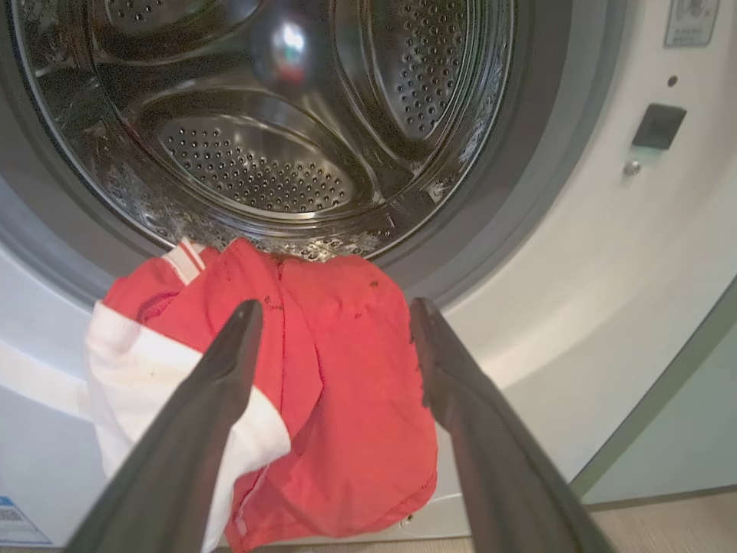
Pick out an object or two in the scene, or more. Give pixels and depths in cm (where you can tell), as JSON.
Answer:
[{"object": "washing machine", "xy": [626, 268], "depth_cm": 23.9}, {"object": "steel drum", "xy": [258, 161]}]

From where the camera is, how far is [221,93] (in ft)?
1.454

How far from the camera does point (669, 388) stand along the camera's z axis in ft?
1.080

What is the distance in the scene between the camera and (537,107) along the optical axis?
0.191 meters

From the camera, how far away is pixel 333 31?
0.424m

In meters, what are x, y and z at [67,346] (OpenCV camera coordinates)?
(-0.198, 0.046, 0.236)

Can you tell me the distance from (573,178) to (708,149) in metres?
0.068

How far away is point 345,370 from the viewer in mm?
244

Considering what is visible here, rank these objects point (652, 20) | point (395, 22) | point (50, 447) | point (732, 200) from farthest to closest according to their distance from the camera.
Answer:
point (395, 22) → point (50, 447) → point (732, 200) → point (652, 20)

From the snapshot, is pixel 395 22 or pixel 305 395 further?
pixel 395 22

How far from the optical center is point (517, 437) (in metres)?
0.068

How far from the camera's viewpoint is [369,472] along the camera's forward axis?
268 millimetres

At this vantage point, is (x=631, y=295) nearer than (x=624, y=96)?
No

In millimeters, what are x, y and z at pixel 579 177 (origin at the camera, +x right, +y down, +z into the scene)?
(116, -55, 212)

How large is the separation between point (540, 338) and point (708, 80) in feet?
0.558

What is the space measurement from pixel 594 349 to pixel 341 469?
0.633ft

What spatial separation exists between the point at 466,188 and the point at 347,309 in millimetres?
106

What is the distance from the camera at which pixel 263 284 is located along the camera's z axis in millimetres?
249
